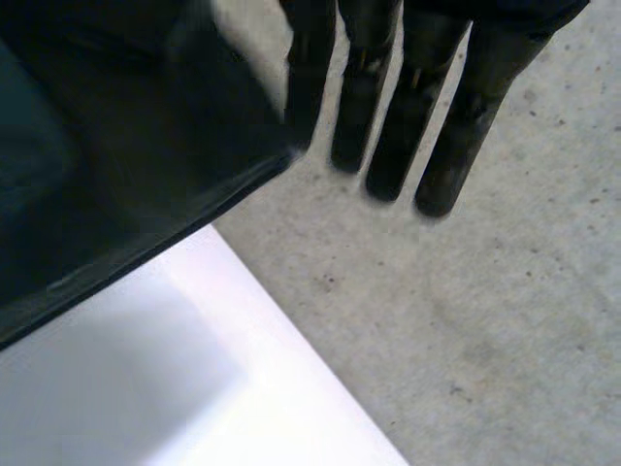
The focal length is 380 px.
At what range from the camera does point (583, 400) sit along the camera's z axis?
431 mm

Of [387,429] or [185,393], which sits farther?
[387,429]

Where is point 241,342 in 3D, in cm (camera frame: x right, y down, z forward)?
(-6.3, 10.8, 36.7)

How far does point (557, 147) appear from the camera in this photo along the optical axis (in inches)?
17.18

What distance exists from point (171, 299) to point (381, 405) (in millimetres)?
312

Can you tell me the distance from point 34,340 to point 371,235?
36.9cm

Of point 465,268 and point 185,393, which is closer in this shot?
point 185,393

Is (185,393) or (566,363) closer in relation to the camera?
(185,393)

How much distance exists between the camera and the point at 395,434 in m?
0.48

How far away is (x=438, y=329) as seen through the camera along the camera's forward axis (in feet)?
1.54

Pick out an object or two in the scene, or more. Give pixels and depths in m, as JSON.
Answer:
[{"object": "grey concrete floor", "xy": [485, 311], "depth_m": 0.455}]

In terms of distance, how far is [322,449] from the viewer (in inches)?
13.94

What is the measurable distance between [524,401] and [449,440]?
0.10 meters

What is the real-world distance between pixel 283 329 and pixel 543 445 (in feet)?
1.09

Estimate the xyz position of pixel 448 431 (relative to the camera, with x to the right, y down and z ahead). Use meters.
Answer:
(0.174, 0.248, 0.466)

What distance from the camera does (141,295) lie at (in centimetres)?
29.4

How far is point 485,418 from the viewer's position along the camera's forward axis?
0.46 m

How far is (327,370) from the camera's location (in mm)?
490
